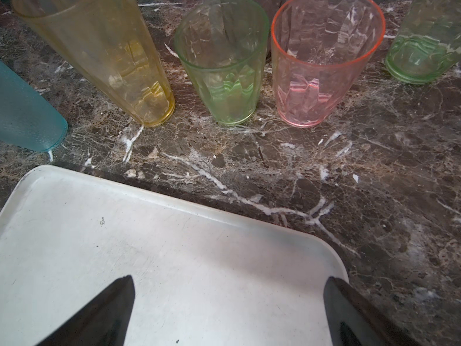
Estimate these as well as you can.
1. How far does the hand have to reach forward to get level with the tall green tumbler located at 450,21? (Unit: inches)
Still 5.6 inches.
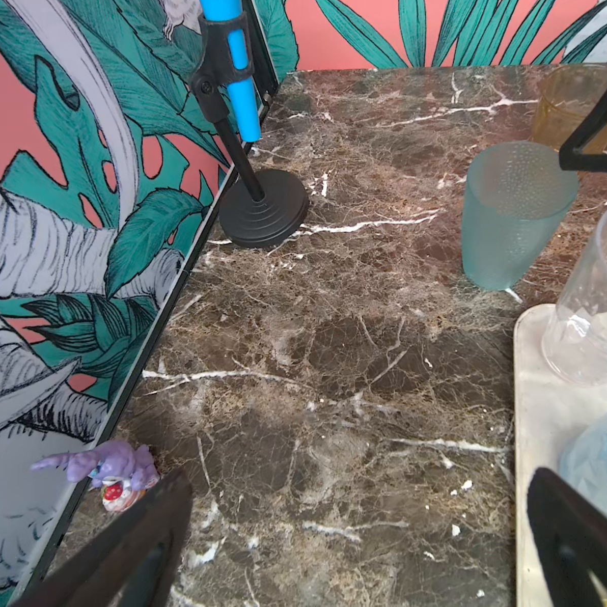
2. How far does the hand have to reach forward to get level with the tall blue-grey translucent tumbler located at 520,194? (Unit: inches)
Still 7.7 inches.
